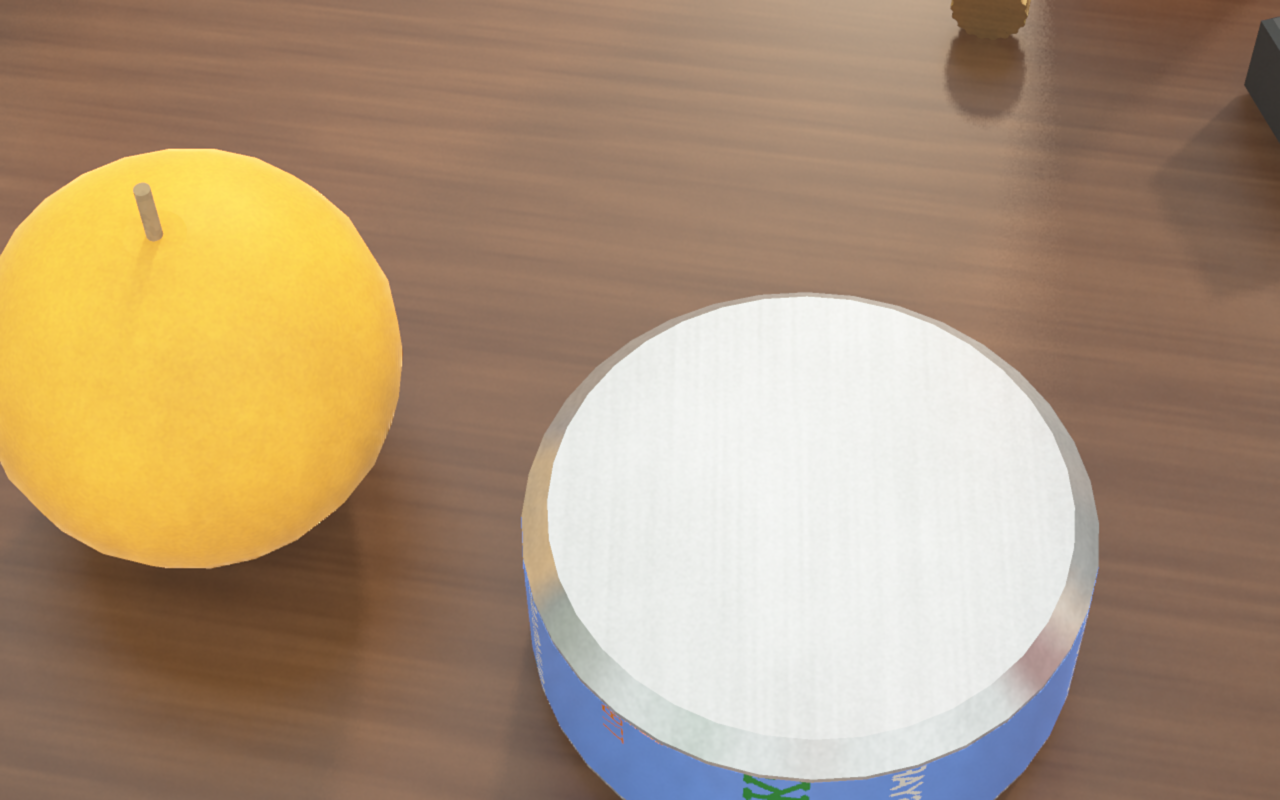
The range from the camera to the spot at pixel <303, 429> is 35.5 centimeters.
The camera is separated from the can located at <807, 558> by 34.9 centimeters.
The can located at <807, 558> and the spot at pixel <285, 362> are 8.1 centimeters apart.
